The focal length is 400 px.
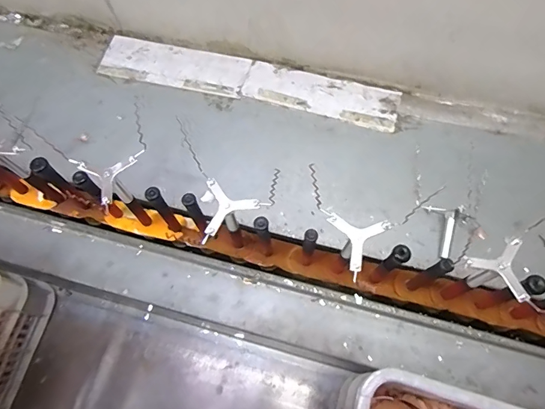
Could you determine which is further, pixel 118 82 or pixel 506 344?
pixel 118 82

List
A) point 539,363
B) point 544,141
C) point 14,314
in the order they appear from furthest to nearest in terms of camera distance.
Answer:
point 544,141
point 14,314
point 539,363

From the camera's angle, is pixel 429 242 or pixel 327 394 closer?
pixel 429 242

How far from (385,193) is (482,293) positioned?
0.21 meters

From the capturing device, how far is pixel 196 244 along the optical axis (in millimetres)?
647

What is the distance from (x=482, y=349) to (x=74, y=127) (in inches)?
31.06

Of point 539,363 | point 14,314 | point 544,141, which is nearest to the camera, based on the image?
point 539,363

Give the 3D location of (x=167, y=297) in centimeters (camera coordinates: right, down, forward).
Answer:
(-16.4, 14.5, 62.7)

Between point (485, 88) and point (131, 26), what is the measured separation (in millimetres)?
692

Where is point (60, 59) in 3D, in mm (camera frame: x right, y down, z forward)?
(-430, -294, 814)

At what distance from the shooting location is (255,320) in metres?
0.62

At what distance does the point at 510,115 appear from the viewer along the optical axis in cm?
74.4

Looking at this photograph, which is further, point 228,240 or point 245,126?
point 245,126

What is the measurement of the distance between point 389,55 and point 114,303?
70.0cm

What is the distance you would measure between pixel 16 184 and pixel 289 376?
22.83 inches

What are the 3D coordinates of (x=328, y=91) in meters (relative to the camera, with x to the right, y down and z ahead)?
(0.109, -0.217, 0.775)

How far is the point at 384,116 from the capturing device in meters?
0.76

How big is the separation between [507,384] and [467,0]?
55.8 centimetres

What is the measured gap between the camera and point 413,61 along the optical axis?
720 mm

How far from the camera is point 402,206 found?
2.217ft

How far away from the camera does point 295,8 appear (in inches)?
27.38

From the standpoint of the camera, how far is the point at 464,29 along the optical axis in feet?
2.09

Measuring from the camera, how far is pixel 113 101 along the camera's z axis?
768 millimetres
